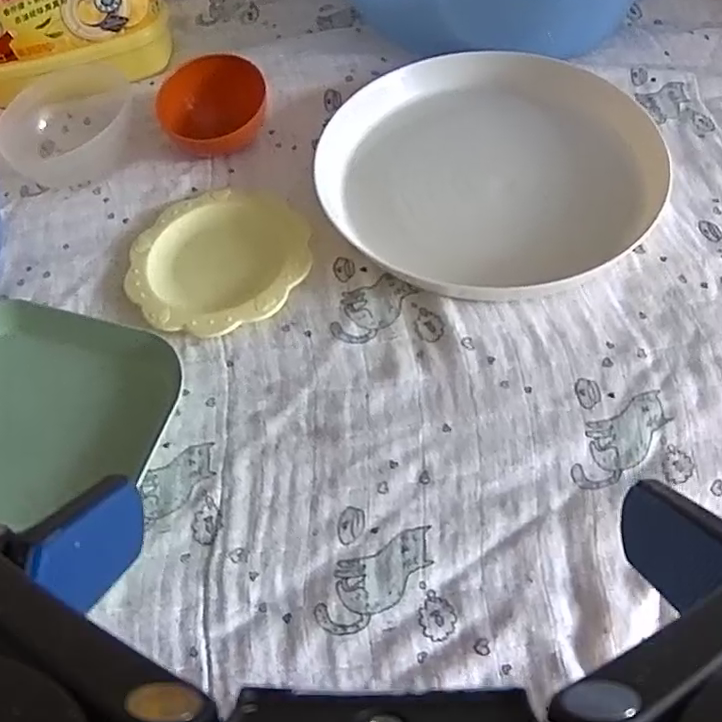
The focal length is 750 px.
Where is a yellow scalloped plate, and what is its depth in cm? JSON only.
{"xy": [221, 261], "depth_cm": 37.6}
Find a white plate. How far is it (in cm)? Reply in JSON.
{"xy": [482, 175], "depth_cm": 39.7}
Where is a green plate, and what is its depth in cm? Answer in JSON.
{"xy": [38, 401], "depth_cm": 32.9}
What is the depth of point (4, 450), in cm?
31.3
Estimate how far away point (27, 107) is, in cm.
42.9
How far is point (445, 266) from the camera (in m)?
0.360
